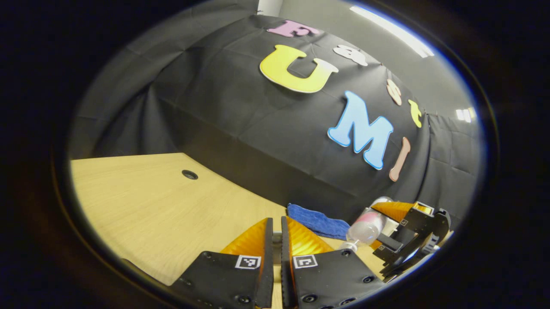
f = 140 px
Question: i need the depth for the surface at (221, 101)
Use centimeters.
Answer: It's roughly 48.4 cm from the lens.

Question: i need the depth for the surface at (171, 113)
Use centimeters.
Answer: It's roughly 45.4 cm from the lens.

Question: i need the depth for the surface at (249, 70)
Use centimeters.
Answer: It's roughly 47.7 cm from the lens.

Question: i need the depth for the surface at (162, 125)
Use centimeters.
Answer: It's roughly 45.4 cm from the lens.

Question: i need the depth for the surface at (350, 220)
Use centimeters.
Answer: It's roughly 58.0 cm from the lens.

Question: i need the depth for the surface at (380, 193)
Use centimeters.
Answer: It's roughly 57.9 cm from the lens.

